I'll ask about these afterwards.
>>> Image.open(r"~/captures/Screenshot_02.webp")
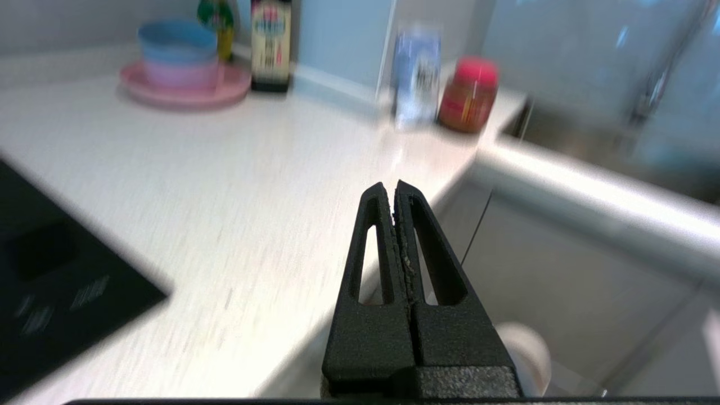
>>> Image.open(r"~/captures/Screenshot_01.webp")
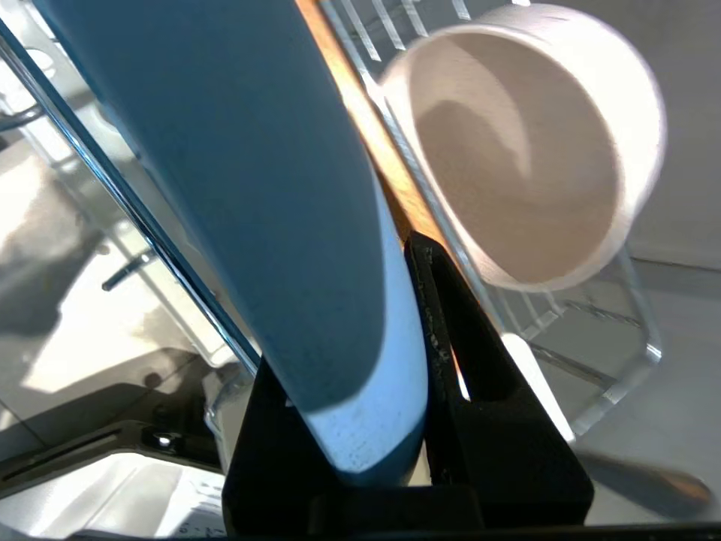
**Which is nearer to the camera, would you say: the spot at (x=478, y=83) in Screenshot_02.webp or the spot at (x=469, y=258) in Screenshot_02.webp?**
the spot at (x=478, y=83) in Screenshot_02.webp

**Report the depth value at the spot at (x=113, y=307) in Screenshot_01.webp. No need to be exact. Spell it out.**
six hundred ninety-four millimetres

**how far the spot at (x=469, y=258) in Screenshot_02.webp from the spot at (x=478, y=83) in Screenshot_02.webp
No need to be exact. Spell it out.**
three hundred millimetres

